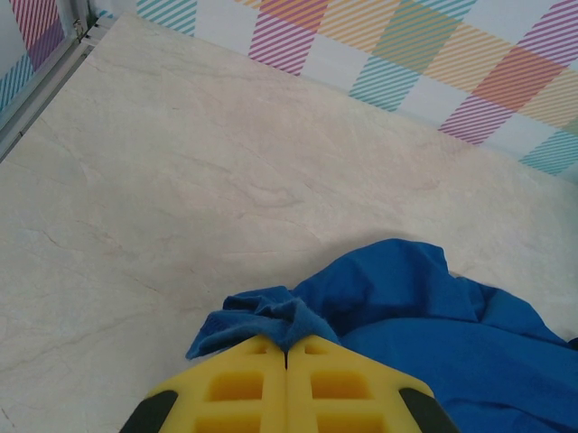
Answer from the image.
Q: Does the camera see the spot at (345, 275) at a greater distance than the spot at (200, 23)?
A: no
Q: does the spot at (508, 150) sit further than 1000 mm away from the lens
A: no
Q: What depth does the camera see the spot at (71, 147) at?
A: 396 mm
